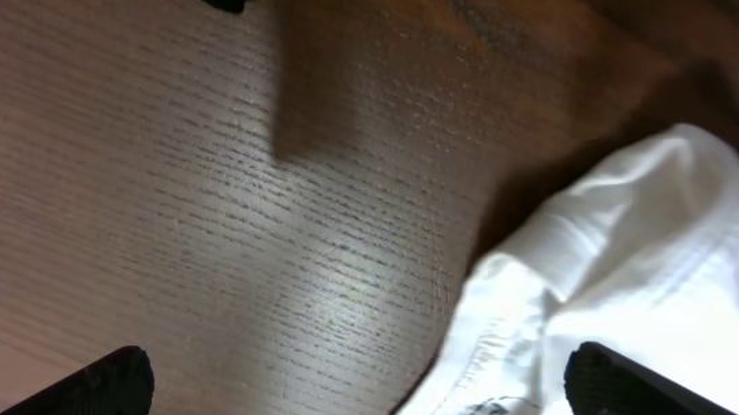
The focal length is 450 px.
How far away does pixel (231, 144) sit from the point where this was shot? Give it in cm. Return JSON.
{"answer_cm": 13.7}
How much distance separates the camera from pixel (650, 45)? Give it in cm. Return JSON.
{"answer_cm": 11.9}
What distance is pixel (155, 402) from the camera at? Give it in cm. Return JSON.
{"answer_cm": 19.3}
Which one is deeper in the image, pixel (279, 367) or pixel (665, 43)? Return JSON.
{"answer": "pixel (279, 367)"}
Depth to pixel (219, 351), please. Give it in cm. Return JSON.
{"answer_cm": 17.7}
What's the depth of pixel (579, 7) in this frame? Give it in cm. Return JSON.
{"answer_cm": 11.6}
